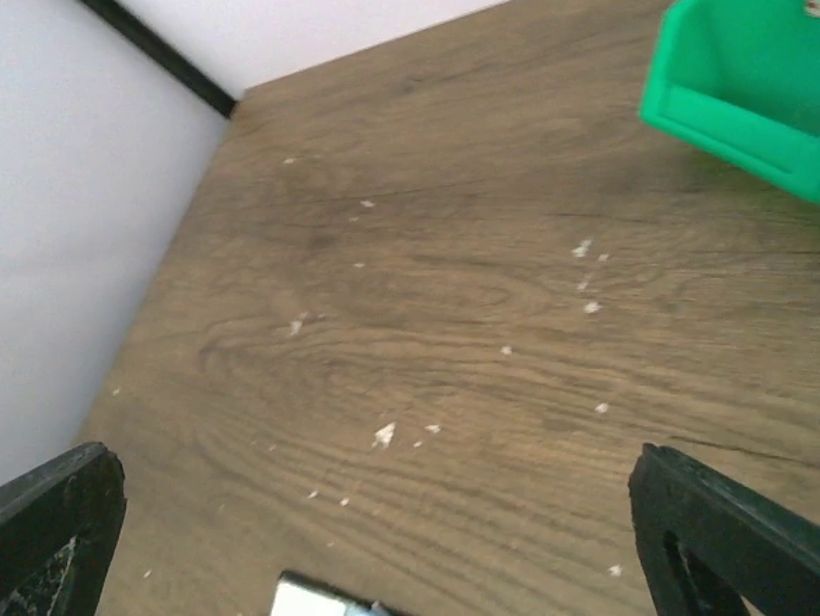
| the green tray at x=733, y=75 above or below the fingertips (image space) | above |
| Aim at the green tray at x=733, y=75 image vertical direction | up |
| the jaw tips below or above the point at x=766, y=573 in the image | above |
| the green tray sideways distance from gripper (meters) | right by 0.228 |
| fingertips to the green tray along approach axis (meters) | 0.300 |
